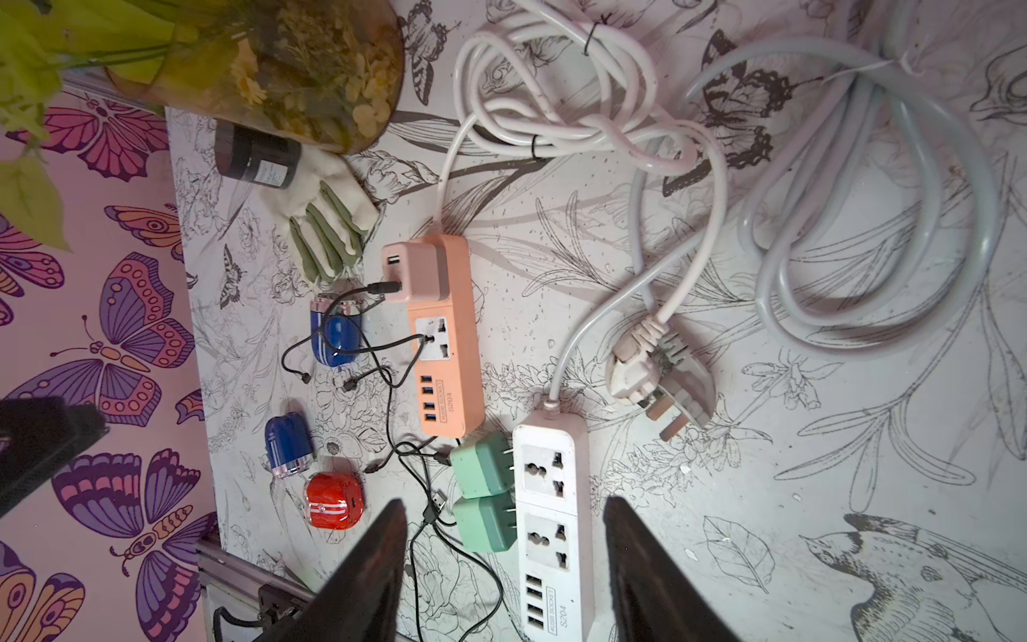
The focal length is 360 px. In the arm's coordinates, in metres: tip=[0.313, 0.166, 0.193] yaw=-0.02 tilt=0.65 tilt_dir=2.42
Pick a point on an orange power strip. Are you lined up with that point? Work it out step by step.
Orange power strip: pixel (447, 368)
Where the gripper would land if lowered vertically: (628, 388)
Gap right in the image ≈ -0.145 m
Gap up in the image ≈ -0.004 m
Image right, in the arm's axes = (cos(yaw), sin(yaw)) = (cos(-0.02), sin(-0.02)) = (1.000, -0.020)
Image up, in the arm's axes = (-sin(yaw), cos(yaw)) = (0.020, 1.000)
Move = gap right × image right + gap up × image up = -0.145 × (1.000, -0.020) + (-0.004) × (0.020, 1.000) = (-0.145, -0.001) m
New position = tip + move = (0.313, 0.166) + (-0.145, -0.001) = (0.168, 0.165) m
Length of the move = √((-0.145)² + (-0.001)²) = 0.145 m
Lined up (within 0.02 m)? 0.145 ≥ 0.02, so no
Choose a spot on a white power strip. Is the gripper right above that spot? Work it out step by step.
White power strip: pixel (551, 442)
Where the gripper would land if lowered vertically: (628, 388)
Gap right in the image ≈ -0.052 m
Gap up in the image ≈ -0.044 m
Image right, in the arm's axes = (cos(yaw), sin(yaw)) = (cos(-0.02), sin(-0.02)) = (1.000, -0.020)
Image up, in the arm's axes = (-sin(yaw), cos(yaw)) = (0.020, 1.000)
Move = gap right × image right + gap up × image up = -0.052 × (1.000, -0.020) + (-0.044) × (0.020, 1.000) = (-0.053, -0.043) m
New position = tip + move = (0.313, 0.166) + (-0.053, -0.043) = (0.260, 0.123) m
Length of the move = √((-0.053)² + (-0.043)²) = 0.068 m
Lined up (within 0.02 m)? 0.068 ≥ 0.02, so no
